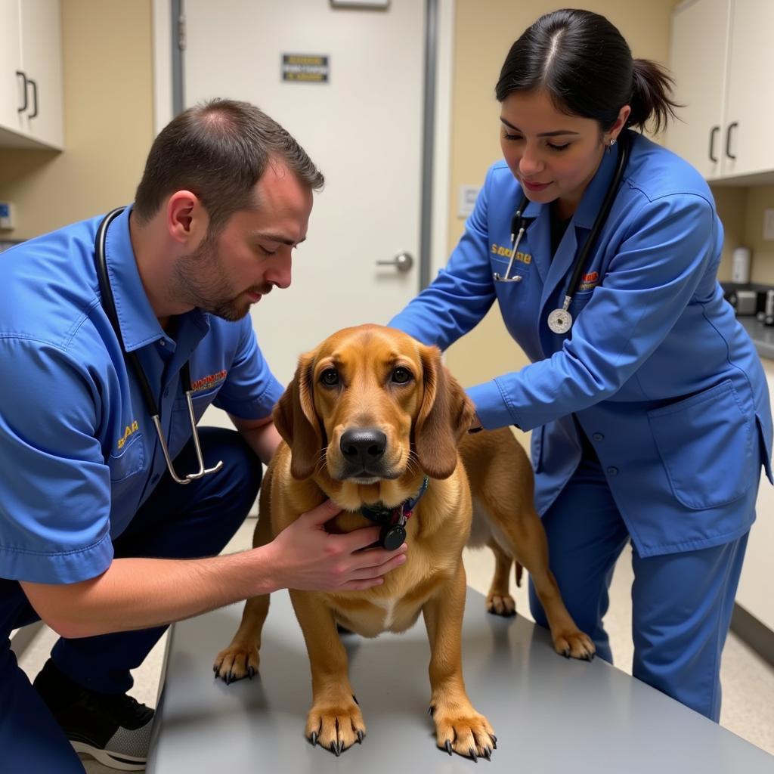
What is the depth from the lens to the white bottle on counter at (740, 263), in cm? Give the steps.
Opposite edges: (742, 247), (740, 284)
Actual size parallel to the image plane ≈ 18.6 cm
Size in pixels = √((742 - 740)² + (284 - 247)²) = 37 px
Focal length ≈ 780 px
Distance from the camera = focal length × actual size / size in pixels = 780 × 18.6 / 37 = 392.1 cm
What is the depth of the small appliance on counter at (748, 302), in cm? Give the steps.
Opposite edges: (726, 297), (766, 297)
Actual size parallel to the image plane ≈ 18.7 cm
Size in pixels = 766 - 726 = 40 px
Distance from the camera = focal length × actual size / size in pixels = 780 × 18.7 / 40 = 364.6 cm
